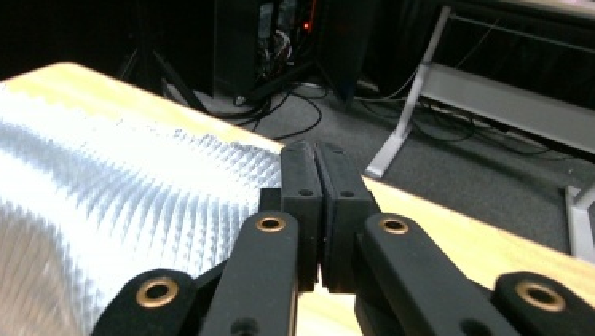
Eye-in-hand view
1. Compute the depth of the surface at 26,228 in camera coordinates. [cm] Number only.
10.4
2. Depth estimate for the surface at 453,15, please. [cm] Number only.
126.8
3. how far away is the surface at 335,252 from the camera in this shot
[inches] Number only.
3.2
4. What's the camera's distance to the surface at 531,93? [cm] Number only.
131.4
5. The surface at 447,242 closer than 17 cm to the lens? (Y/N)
N
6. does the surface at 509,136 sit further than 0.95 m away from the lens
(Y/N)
Y
